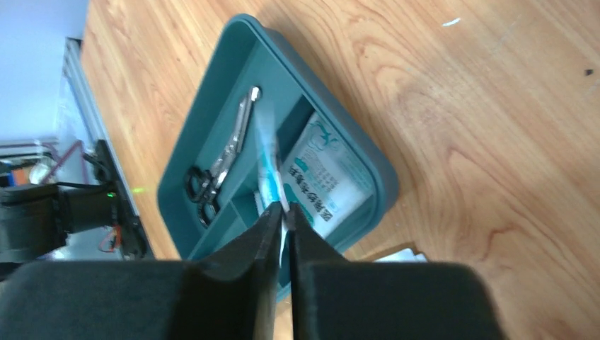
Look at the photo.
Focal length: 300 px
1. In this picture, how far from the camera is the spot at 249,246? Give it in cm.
About 8.9 centimetres
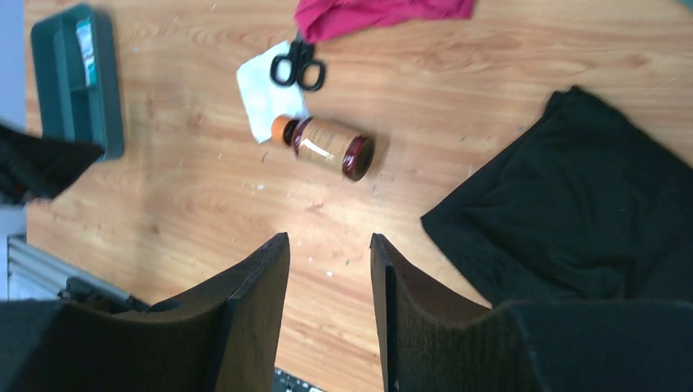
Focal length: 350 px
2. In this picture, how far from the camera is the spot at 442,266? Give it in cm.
About 32.3 centimetres
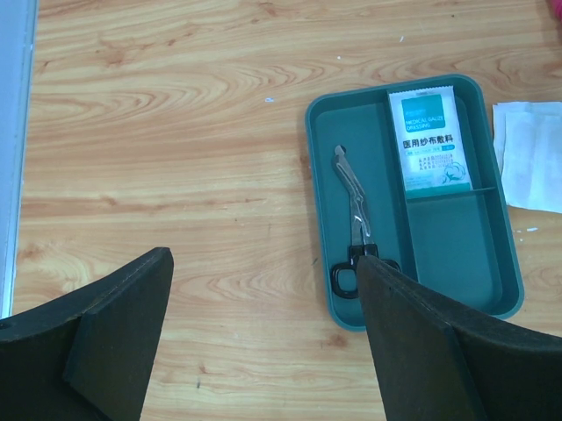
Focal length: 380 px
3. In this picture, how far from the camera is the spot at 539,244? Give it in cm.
About 33.8 centimetres
